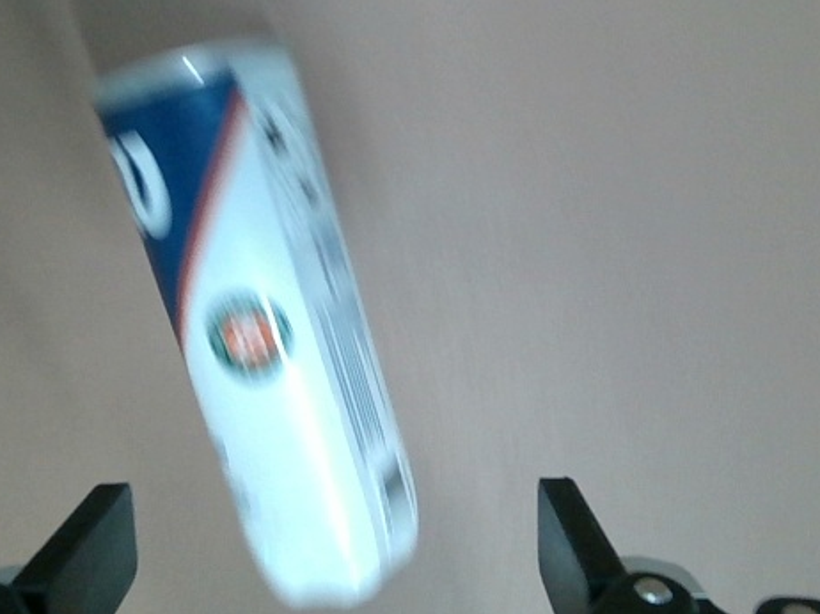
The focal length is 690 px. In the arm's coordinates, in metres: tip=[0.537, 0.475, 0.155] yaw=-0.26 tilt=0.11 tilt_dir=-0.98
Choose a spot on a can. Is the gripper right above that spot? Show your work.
Can: pixel (270, 362)
Where the gripper would land: (331, 392)
Error right in the picture: about -0.019 m
Error up in the picture: about 0.012 m
Picture right, in the arm's axes = (cos(yaw), sin(yaw)) = (cos(-0.26), sin(-0.26)) = (0.966, -0.257)
Picture up, in the arm's axes = (-sin(yaw), cos(yaw)) = (0.257, 0.966)
Move = error right * picture right + error up * picture up = -0.019 * (0.966, -0.257) + 0.012 * (0.257, 0.966) = (-0.015, 0.016) m
Target = tip + move = (0.537, 0.475) + (-0.015, 0.016) = (0.522, 0.491) m
Distance to move = sqrt((-0.015)^2 + 0.016^2) = 0.022 m
Lined up (within 0.02 m)? 0.022 >= 0.02, so no
